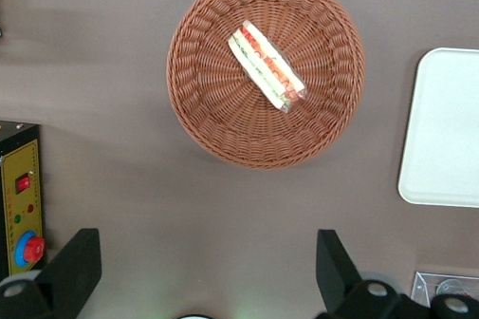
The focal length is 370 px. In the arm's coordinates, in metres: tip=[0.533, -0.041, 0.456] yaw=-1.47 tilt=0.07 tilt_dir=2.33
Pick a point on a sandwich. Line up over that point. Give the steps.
Sandwich: at (266, 65)
Going straight down, the gripper lands at: (245, 91)
Gap right in the picture ≈ 0.031 m
Gap up in the picture ≈ 0.048 m
Picture right, in the arm's axes = (cos(yaw), sin(yaw)) = (cos(-1.47), sin(-1.47)) = (0.101, -0.995)
Picture up, in the arm's axes = (-sin(yaw), cos(yaw)) = (0.995, 0.101)
Move = gap right × picture right + gap up × picture up = 0.031 × (0.101, -0.995) + 0.048 × (0.995, 0.101) = (0.051, -0.026) m
Target = tip + move = (0.533, -0.041) + (0.051, -0.026) = (0.584, -0.067) m
Distance to move = √(0.051² + (-0.026)²) = 0.057 m
Lined up before moving (within 0.02 m)? 0.057 ≥ 0.02, so no
